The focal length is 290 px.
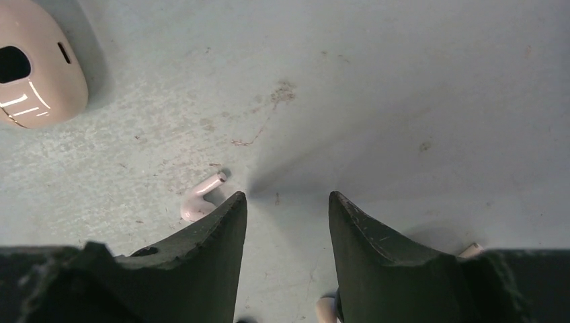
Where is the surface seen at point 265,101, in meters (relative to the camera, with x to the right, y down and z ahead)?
(-0.010, -0.028, 0.135)

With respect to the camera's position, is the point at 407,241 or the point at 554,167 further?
the point at 554,167

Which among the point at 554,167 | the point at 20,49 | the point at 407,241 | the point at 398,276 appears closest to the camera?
the point at 398,276

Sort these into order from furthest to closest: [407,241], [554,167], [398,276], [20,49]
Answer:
[554,167], [20,49], [407,241], [398,276]

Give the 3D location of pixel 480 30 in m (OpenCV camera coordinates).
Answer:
(0.078, -0.053, 0.116)

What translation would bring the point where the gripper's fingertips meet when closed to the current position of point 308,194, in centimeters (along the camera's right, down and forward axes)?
(1.2, -0.1, 0.3)

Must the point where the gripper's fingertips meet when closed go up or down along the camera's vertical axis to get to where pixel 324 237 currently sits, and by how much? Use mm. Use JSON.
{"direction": "down", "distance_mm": 24}

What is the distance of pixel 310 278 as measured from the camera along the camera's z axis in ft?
0.573

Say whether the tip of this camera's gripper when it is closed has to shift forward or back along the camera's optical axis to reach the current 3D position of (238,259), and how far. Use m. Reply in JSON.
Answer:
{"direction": "back", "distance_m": 0.022}

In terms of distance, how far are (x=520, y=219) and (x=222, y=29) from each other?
0.173 metres

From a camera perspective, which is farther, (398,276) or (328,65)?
(328,65)

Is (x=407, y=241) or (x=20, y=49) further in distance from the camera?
(x=20, y=49)

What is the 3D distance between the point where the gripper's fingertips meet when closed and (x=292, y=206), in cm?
1.0

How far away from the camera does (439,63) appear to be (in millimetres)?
122

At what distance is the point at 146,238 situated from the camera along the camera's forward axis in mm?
174

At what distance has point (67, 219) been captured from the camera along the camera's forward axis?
174mm

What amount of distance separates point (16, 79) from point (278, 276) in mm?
159

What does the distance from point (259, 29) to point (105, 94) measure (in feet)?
0.272

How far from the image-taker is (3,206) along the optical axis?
17.4 centimetres

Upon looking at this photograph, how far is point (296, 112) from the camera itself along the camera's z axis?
13.6cm

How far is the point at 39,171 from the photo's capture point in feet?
0.532

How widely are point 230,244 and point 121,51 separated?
0.332ft

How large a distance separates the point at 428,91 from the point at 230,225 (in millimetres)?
101

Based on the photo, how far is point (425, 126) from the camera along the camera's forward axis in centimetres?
13.3

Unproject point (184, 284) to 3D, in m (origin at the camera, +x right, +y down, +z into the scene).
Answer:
(-0.023, 0.027, 0.063)

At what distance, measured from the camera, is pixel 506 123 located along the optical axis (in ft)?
0.424

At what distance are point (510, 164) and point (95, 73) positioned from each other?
202 mm
